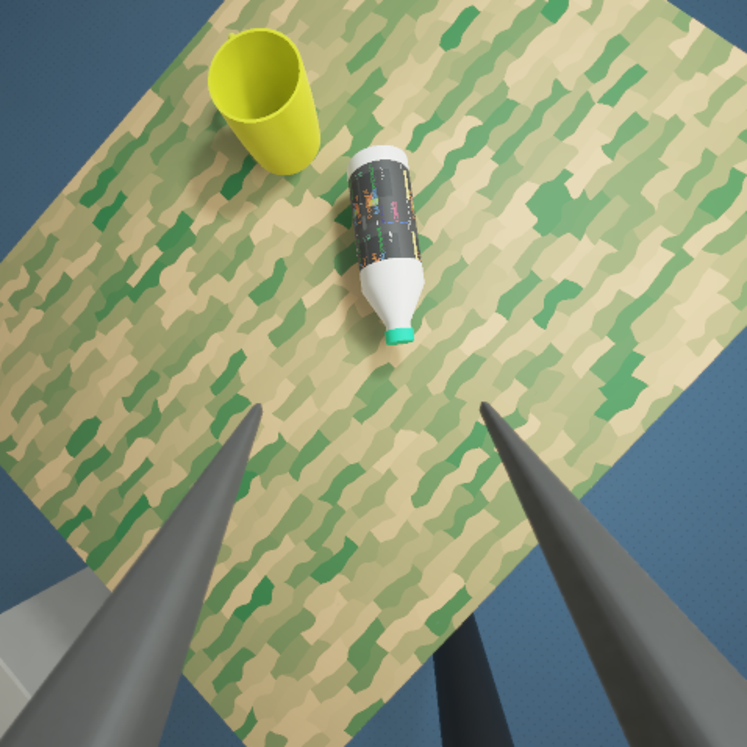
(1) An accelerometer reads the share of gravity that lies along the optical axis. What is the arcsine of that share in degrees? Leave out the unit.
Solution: 84
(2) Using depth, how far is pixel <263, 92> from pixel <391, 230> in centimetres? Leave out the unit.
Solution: 24.0
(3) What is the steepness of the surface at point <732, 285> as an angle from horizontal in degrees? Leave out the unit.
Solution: 0
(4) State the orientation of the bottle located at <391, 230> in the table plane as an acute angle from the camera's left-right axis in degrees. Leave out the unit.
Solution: 83
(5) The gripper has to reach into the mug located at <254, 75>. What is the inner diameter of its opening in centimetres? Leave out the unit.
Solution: 8.9
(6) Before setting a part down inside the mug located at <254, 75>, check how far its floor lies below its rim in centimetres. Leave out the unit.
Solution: 8.8
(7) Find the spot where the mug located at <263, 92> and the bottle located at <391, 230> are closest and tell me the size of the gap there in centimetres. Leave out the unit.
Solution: 5.8
